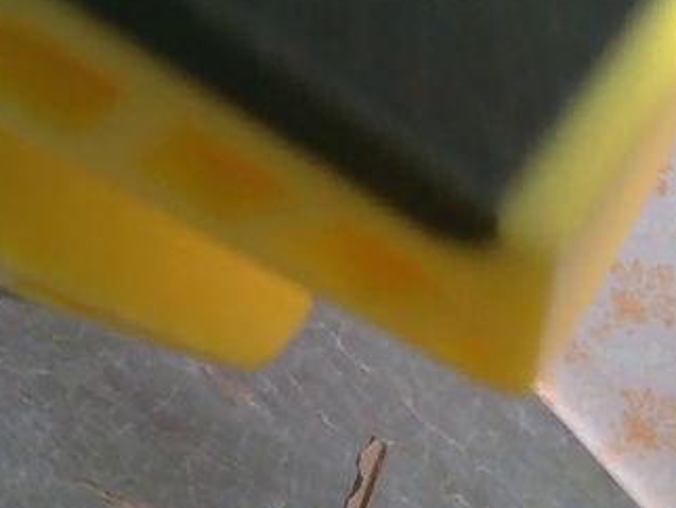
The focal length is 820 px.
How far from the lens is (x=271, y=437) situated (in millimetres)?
444

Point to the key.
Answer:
(364,488)

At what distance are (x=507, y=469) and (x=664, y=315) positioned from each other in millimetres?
164

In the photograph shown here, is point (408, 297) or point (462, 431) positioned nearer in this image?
point (408, 297)

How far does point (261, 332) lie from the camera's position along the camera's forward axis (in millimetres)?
113

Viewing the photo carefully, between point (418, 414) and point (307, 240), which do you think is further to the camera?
point (418, 414)

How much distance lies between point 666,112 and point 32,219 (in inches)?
2.90

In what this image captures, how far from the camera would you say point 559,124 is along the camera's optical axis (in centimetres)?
3.9

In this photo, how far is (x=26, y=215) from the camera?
0.095 m

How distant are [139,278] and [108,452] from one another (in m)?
0.305

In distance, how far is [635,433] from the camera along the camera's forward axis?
617 millimetres

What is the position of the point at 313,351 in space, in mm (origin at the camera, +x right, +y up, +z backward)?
(-16, -61, -513)

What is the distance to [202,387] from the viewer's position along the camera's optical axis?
441 millimetres

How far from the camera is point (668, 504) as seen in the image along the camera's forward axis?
604mm

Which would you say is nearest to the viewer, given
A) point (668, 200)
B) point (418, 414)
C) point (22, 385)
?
point (22, 385)

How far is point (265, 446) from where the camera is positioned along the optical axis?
436mm

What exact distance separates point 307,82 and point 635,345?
24.28 inches

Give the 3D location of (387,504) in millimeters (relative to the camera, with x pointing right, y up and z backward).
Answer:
(27, -139, -455)
